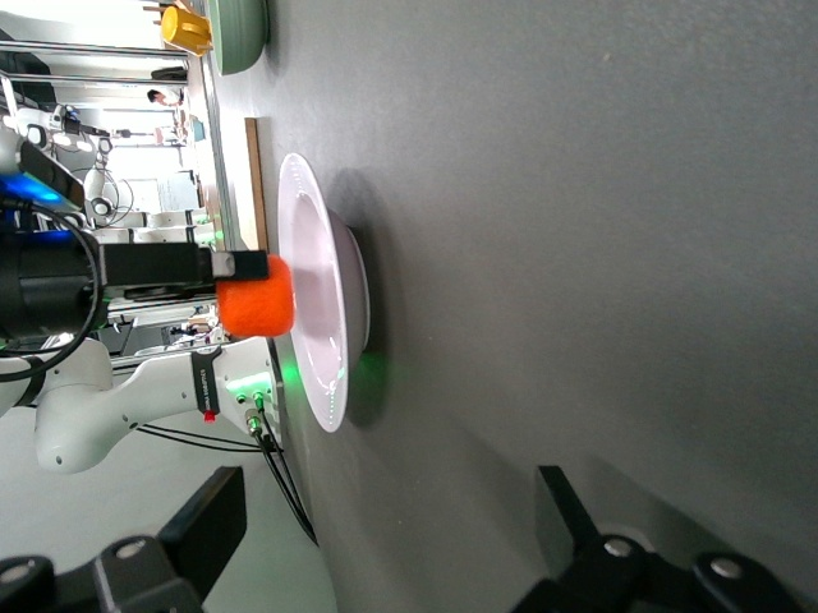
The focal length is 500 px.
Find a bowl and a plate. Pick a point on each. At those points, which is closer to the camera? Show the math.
Bowl: pixel (239, 22), depth ≈ 54.2 cm
Plate: pixel (320, 249), depth ≈ 42.9 cm
Comparison: 42.9 < 54.2
Closer to the camera: plate
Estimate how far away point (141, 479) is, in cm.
94.3
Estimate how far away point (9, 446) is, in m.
0.993
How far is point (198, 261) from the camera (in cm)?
36.0
